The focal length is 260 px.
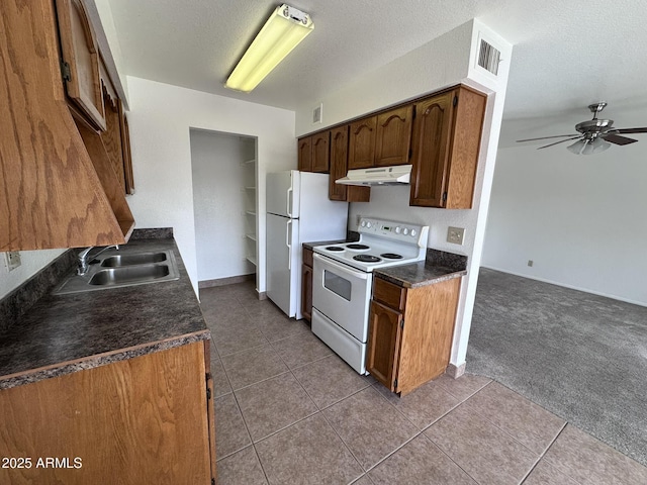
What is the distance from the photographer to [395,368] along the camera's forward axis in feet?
5.91

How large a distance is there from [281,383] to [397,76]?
8.22 feet

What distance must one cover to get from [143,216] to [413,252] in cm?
269

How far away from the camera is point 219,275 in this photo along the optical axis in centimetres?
400

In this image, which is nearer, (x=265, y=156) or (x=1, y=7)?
(x=1, y=7)

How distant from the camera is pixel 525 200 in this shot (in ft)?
16.0

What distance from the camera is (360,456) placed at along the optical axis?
4.85ft

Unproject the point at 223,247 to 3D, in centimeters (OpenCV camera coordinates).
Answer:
(-150, 7, 397)

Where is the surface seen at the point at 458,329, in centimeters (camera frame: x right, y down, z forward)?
(106, 69, 207)

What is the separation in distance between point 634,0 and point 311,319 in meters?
2.98

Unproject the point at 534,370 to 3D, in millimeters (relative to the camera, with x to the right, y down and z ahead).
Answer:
(1809, 1098, 2262)

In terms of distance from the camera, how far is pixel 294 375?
6.91 feet

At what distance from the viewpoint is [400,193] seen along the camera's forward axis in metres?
2.47

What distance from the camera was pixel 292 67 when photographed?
2197 millimetres

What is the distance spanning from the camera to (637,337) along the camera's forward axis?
2852mm

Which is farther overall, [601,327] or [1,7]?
[601,327]

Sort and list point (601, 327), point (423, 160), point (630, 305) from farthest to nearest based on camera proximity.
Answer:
point (630, 305) → point (601, 327) → point (423, 160)

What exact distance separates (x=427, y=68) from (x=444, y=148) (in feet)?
1.88

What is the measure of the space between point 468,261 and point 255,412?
1.82 m

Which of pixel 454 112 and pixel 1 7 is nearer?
pixel 1 7

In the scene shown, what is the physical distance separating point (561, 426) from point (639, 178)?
4.04 m

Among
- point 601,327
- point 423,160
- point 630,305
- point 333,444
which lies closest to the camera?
point 333,444

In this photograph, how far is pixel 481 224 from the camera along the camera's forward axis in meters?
1.91
